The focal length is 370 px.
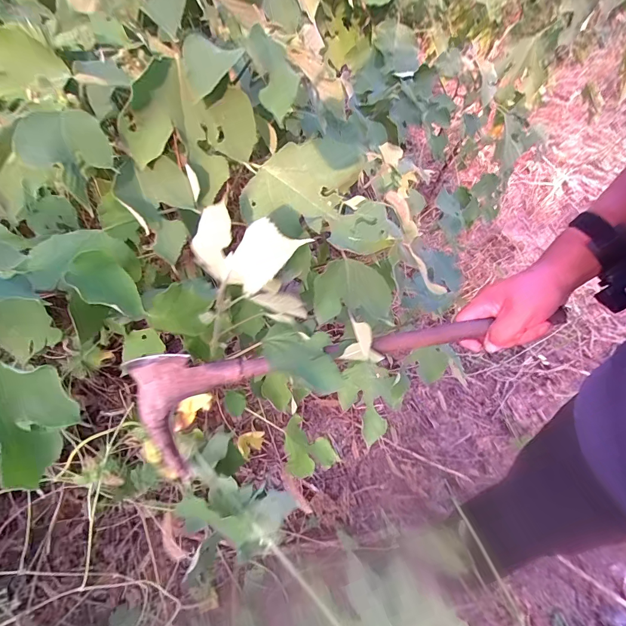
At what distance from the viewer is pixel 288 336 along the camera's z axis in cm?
44.0

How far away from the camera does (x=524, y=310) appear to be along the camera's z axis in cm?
40.6

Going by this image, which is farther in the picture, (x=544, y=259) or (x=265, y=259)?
(x=544, y=259)

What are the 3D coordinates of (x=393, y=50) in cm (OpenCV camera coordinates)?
(17.5, -56.7, 79.9)

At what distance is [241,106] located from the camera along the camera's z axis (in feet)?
1.27

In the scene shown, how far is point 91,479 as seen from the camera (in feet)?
1.48

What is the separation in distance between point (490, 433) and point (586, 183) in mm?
1589

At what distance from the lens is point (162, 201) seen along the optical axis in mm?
368

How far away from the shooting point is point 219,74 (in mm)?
342

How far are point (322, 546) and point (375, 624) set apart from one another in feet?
1.39

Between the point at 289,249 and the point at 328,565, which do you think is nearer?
the point at 289,249

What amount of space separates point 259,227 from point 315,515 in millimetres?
869

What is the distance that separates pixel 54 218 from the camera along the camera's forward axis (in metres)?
0.62

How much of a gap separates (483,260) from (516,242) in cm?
17.3

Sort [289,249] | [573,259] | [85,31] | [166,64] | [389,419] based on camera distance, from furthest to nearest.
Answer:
1. [389,419]
2. [85,31]
3. [573,259]
4. [166,64]
5. [289,249]

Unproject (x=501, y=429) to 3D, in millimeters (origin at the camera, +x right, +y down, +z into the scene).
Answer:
(585, 363, 1149)

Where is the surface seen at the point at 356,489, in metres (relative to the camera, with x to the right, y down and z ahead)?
(0.121, 0.485, 1.017)

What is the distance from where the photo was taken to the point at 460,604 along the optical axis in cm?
85.9

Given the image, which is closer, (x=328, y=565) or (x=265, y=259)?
(x=265, y=259)

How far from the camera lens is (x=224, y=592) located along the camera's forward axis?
821 millimetres

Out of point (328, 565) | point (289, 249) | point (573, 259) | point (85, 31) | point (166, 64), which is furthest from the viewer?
point (328, 565)

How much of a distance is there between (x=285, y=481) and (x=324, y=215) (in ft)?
2.70

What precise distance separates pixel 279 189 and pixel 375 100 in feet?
1.56
